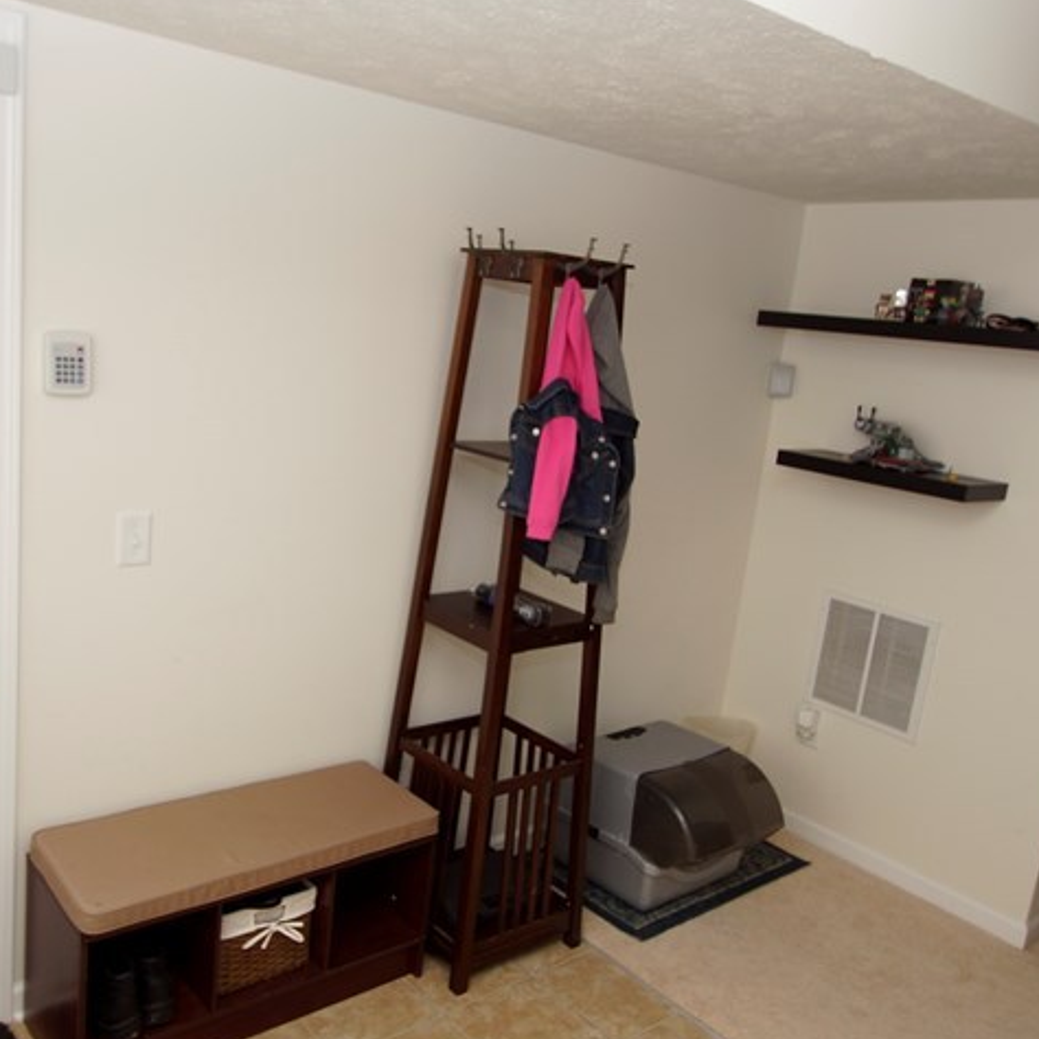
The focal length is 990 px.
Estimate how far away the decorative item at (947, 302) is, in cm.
293.7
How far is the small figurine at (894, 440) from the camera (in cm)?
306.9
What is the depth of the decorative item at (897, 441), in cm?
306.9
